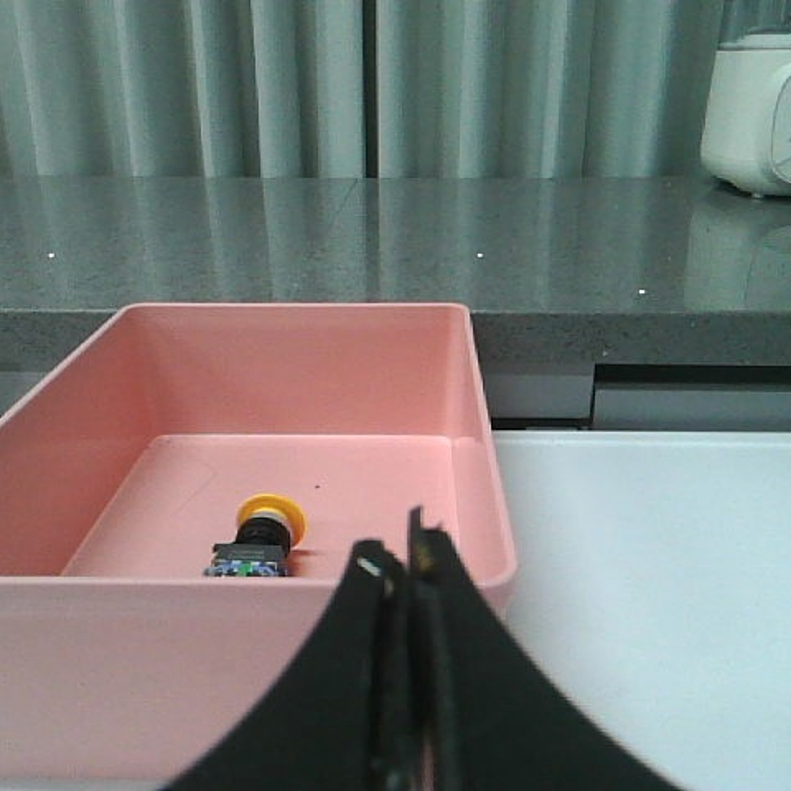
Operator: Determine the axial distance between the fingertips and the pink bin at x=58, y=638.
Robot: Close to 0.140 m.
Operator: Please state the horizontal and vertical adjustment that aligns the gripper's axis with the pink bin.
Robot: Approximately 0.121 m to the left and 0.118 m down.
